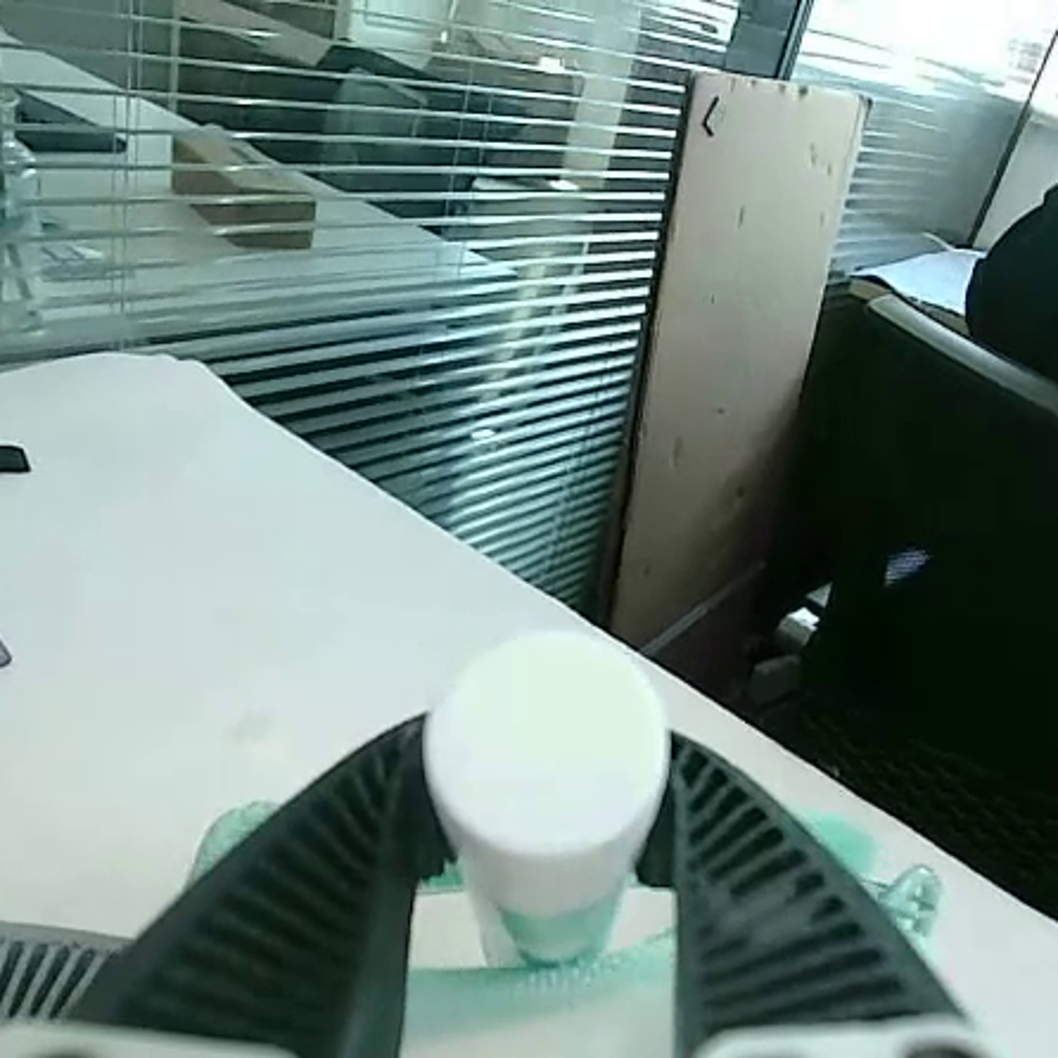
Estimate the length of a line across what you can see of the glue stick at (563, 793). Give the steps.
Actual size ≈ 2.6 cm
Opposite edges: (448, 833), (668, 758)
Size in pixels = √((668 - 448)² + (833 - 758)²) = 232 px
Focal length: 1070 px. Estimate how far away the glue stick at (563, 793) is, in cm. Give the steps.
Depth = focal length × actual size / size in pixels = 1070 × 2.6 / 232 = 12.0 cm
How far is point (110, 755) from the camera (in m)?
0.45
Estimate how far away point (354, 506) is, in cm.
66.3
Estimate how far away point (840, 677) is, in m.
0.80
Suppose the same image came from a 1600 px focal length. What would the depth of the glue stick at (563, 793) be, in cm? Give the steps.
Depth = focal length × actual size / size in pixels = 1600 × 2.6 / 232 = 17.9 cm
